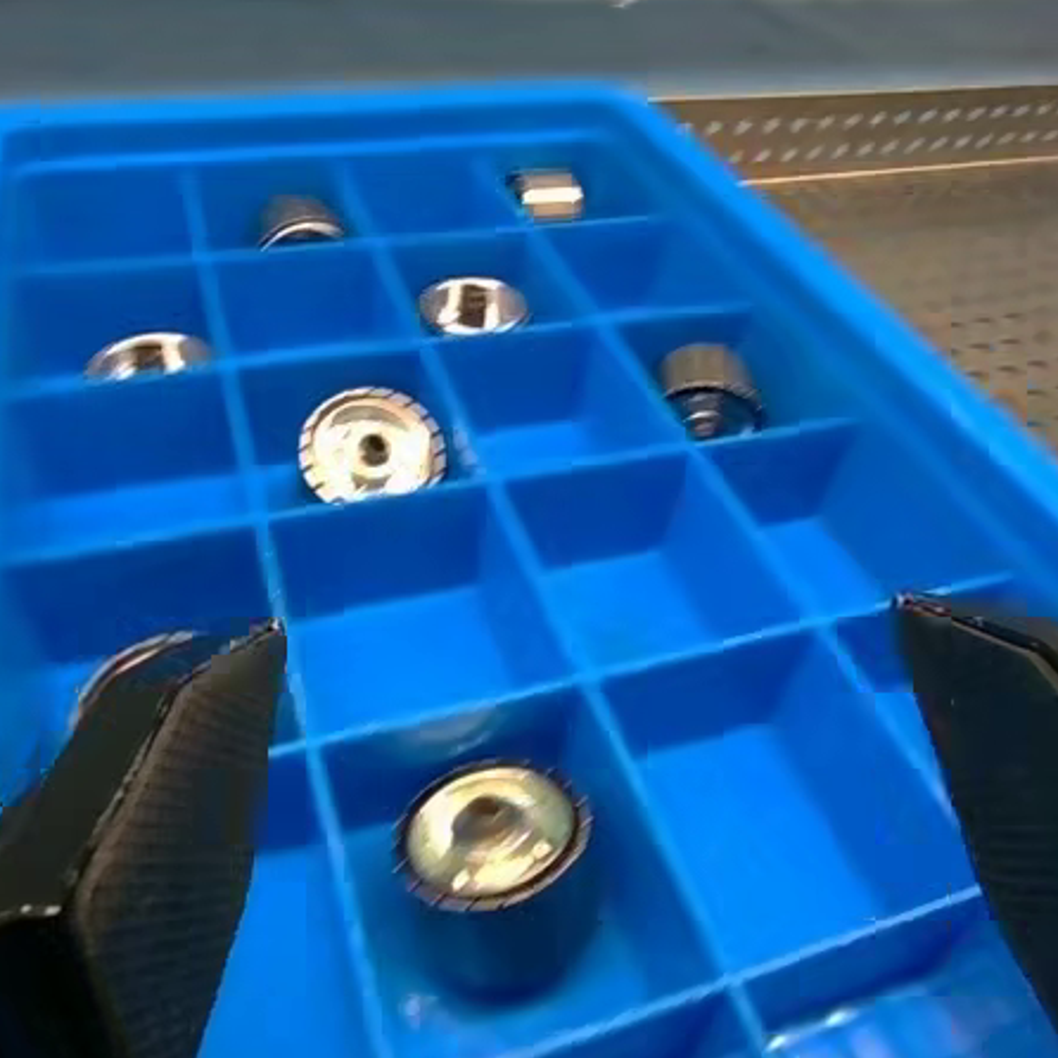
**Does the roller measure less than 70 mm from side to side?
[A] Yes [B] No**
[A] Yes

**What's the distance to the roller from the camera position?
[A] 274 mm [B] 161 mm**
[B] 161 mm

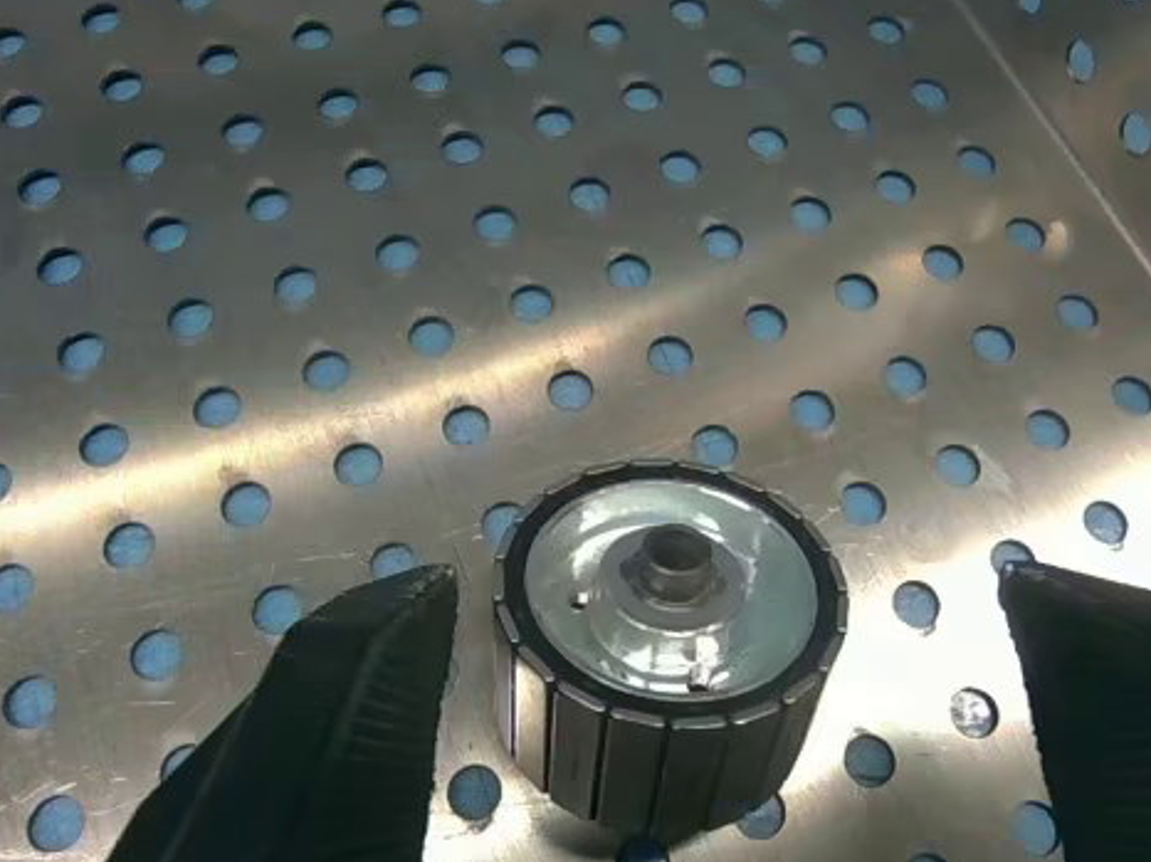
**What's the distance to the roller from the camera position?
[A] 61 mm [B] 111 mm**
[B] 111 mm

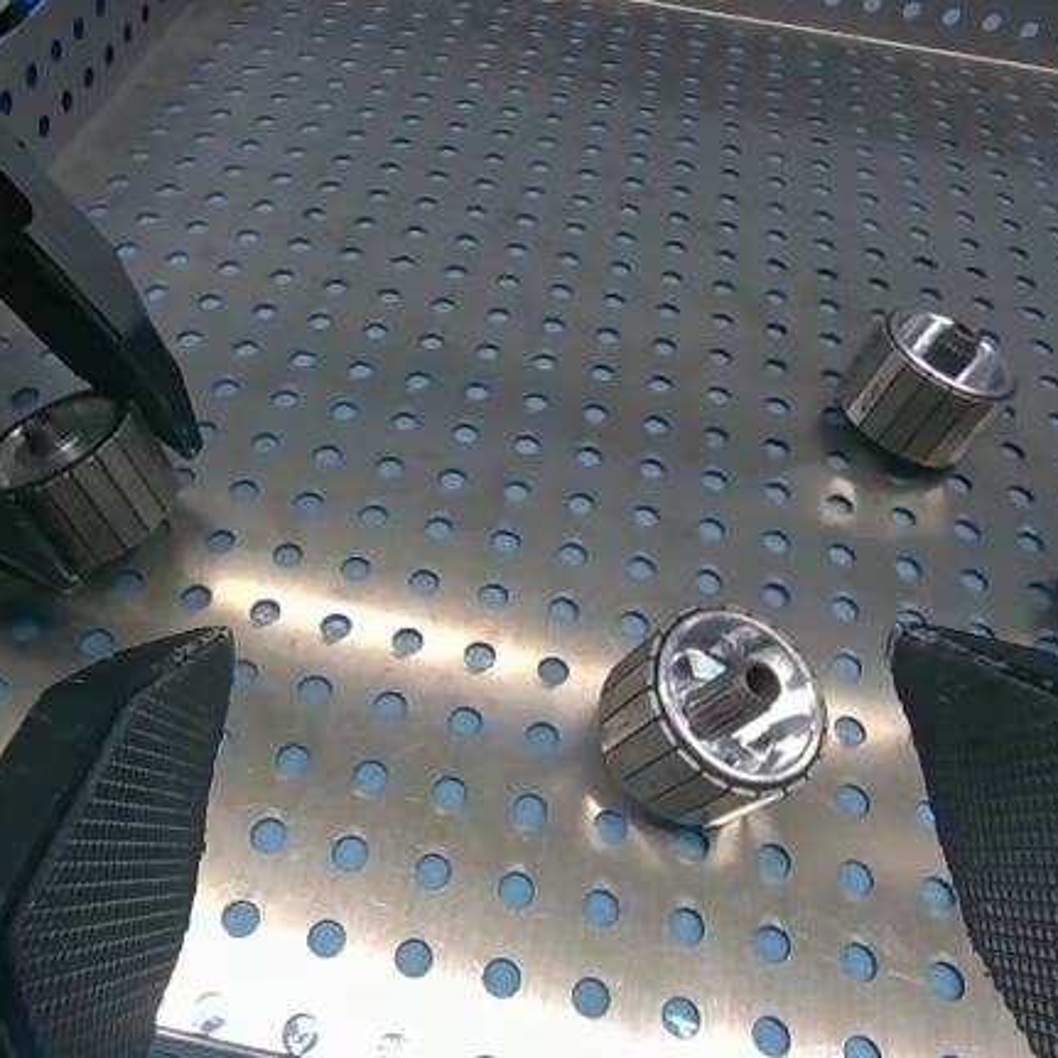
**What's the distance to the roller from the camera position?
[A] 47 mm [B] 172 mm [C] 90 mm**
[B] 172 mm

